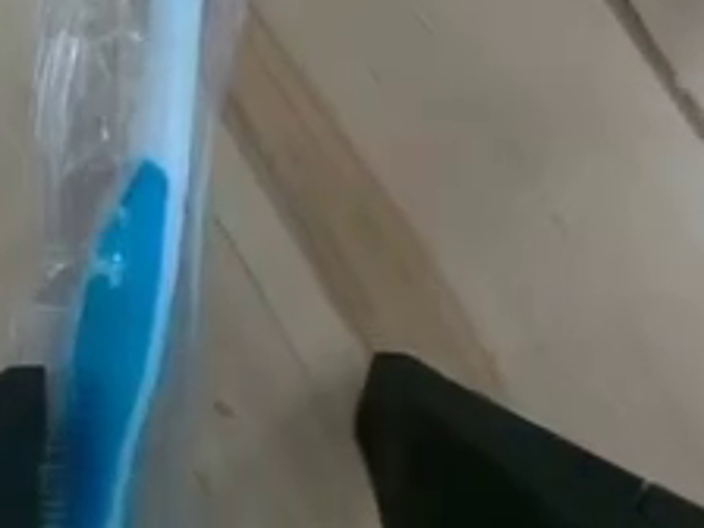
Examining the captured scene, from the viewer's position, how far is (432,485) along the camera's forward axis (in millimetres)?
93

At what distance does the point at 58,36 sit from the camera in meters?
0.096

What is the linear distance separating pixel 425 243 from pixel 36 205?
3.8 centimetres

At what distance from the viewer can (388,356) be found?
0.104m

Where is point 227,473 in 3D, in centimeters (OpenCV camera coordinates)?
(-1.2, 2.0, 9.8)

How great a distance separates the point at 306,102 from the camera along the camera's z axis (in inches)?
3.98

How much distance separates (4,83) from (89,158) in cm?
1.1

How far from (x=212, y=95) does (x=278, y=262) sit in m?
0.017

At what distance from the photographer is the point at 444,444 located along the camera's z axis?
0.091 meters

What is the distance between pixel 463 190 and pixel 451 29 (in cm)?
1.6

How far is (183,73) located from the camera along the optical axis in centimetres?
9.5

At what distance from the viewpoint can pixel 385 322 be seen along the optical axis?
0.329 ft

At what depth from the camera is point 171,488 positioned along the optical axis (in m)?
0.096

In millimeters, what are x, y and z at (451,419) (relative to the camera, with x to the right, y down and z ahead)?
(8, 13, 92)

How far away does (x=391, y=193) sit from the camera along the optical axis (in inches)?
4.04

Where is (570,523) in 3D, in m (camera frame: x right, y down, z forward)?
(0.014, 0.018, 0.075)

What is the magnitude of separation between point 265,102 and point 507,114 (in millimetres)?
24
